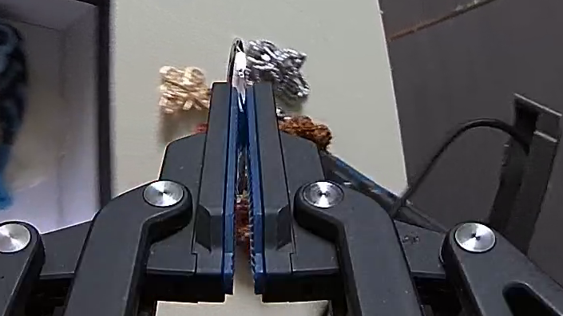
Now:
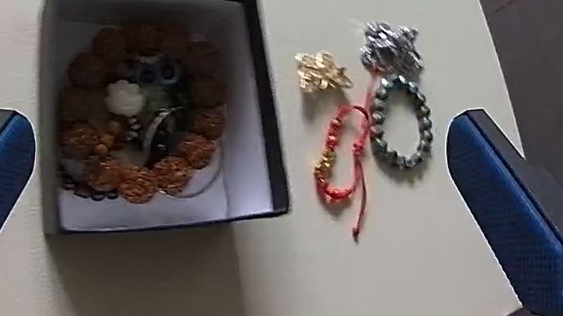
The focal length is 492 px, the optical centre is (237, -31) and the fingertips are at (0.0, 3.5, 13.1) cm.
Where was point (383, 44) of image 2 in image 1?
[264, 66]
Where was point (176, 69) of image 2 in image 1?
[12, 69]
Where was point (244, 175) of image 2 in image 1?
[76, 198]
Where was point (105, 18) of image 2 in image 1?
out of view
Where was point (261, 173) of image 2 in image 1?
[90, 198]
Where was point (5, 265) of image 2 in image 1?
out of view
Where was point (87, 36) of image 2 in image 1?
out of view
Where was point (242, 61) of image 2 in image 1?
[86, 70]
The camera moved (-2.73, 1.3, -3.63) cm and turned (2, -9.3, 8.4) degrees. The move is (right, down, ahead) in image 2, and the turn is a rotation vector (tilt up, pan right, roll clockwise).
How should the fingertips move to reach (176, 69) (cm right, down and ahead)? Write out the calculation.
In image 1: (12, 69)
Lens distortion: too large to triangulate
Depth ~ 25.5 cm
Right of the camera = (x - centre x) * depth / focal length = (176 - 237) * 25.5 / 492 = -3.2 cm
Down from the camera = (y - centre y) * depth / focal length = (69 - (-31)) * 25.5 / 492 = 5.2 cm
Offset = (right, down, depth) - fingertips = (-3.2, 5.2, 25.5) - (0.0, 3.5, 13.1) = (-3.2, 1.7, 12.4) cm
If I closed now, would that point be between the fingertips? no
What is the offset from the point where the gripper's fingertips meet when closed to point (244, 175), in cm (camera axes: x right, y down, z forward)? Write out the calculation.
In image 1: (76, 198)
Lens distortion: too large to triangulate
Depth ~ 23.5 cm
Right of the camera ~ 0.4 cm
Down from the camera ~ 10.5 cm
Offset = (right, down, depth) - fingertips = (0.4, 10.5, 23.5) - (0.0, 3.5, 13.1) = (0.4, 7.0, 10.4) cm
If I closed now, would that point be between the fingertips? no
